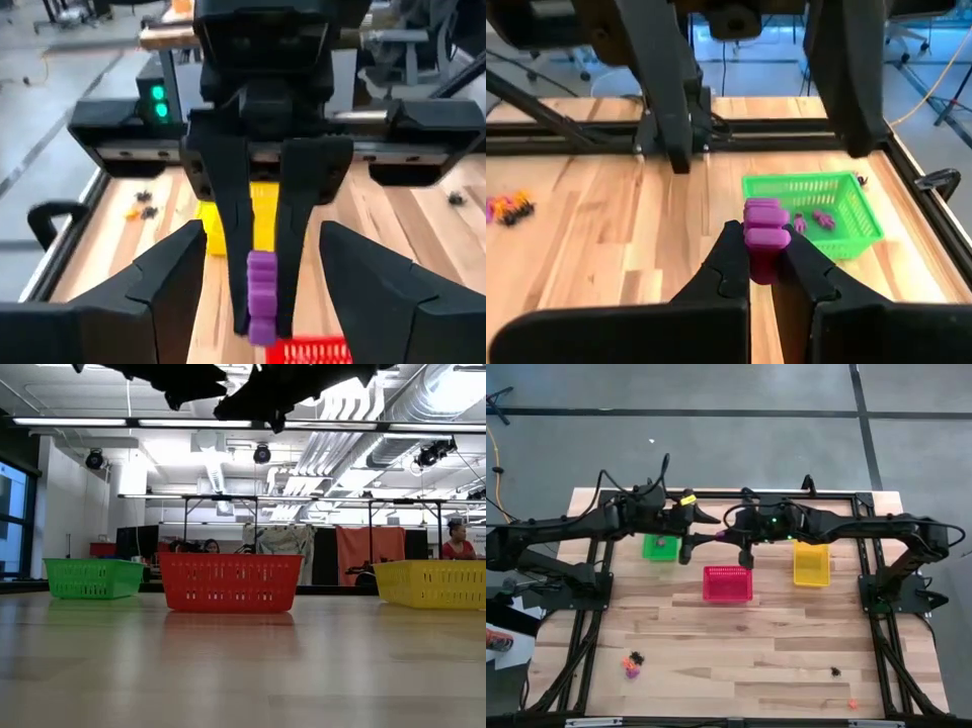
The trinket at column 260, row 287 lies roughly 2.4 cm from the fingertips.
